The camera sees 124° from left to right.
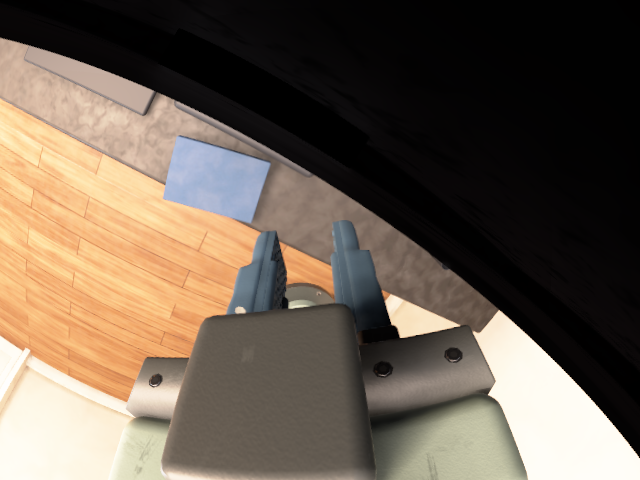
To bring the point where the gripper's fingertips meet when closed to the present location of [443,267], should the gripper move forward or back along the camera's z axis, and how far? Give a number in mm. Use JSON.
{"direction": "forward", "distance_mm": 628}

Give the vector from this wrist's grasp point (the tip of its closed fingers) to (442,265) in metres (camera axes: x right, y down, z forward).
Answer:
(0.357, 0.069, 0.639)

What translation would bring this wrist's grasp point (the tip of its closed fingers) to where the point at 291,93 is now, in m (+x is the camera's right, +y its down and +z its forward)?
(-0.018, -0.126, 0.067)

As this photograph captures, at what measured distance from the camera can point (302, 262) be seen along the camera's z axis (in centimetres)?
162.6

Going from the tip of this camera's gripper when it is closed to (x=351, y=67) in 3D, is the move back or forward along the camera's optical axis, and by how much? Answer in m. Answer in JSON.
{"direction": "back", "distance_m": 0.060}

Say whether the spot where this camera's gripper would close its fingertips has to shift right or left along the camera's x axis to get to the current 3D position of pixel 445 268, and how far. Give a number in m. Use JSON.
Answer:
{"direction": "right", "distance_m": 0.361}

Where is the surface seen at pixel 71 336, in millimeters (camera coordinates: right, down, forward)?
(-1790, 695, 1522)

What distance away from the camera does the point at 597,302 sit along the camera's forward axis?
0.150m

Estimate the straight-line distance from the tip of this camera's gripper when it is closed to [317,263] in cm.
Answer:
149.4

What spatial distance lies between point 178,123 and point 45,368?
8.398 ft

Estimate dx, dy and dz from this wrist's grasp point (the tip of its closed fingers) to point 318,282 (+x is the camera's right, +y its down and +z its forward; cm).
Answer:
(-0.3, 24.2, 154.3)

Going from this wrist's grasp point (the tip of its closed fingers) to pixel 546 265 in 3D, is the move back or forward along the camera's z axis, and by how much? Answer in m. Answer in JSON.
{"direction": "forward", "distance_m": 0.050}

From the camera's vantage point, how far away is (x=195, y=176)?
604mm

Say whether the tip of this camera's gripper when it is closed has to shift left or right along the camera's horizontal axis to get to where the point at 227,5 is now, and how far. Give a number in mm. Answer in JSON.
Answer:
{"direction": "left", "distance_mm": 31}

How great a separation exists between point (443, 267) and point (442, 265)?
0.012 m

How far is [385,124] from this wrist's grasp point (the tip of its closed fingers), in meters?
0.086

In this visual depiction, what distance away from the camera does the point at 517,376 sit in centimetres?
92.9

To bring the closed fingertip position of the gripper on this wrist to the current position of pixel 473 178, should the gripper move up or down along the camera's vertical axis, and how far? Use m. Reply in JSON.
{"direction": "up", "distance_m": 0.037}
